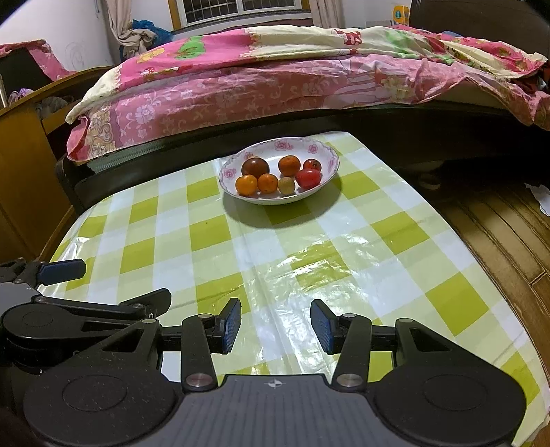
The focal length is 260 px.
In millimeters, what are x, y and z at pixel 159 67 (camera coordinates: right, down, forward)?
(-255, -352, 453)

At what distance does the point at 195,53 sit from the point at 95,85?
0.957ft

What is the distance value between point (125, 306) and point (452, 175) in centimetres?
107.3

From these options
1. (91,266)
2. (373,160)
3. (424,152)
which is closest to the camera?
(91,266)

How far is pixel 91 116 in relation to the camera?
40.9 centimetres

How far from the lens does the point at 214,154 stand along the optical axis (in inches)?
18.85

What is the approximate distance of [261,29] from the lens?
0.47 meters

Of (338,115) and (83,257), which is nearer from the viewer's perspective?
(83,257)

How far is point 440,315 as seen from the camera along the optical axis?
195 millimetres

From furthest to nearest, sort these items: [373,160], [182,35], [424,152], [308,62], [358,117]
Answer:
[182,35] > [424,152] > [358,117] > [308,62] > [373,160]

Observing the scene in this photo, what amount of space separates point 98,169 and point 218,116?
0.976 feet

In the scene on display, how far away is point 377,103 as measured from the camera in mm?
479

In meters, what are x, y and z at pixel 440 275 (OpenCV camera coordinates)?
(0.175, 0.051, 0.226)

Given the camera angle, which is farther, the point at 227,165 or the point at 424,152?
the point at 424,152

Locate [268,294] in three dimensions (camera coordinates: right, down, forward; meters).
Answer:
(-0.007, 0.072, 0.253)

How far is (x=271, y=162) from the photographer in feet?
1.41

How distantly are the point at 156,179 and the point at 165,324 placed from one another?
32.1 centimetres

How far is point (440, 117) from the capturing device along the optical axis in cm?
51.1

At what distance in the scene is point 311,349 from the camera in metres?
0.20

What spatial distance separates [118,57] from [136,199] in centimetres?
271.8

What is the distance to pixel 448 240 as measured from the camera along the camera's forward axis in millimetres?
255

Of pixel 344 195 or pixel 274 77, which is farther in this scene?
pixel 274 77

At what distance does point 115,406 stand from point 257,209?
0.33 metres
